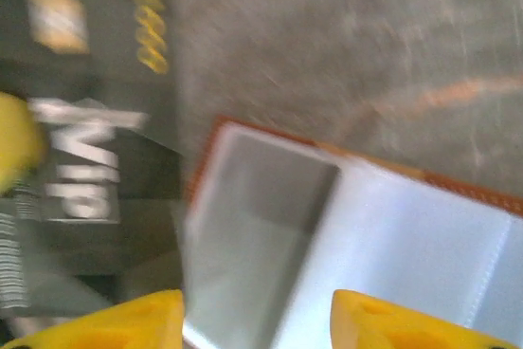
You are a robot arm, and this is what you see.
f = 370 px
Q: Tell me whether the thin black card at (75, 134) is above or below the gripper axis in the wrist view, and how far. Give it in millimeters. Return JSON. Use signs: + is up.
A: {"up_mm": 41}
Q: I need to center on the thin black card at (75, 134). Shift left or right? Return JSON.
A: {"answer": "left"}
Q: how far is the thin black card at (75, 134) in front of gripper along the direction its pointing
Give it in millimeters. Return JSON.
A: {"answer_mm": 15}
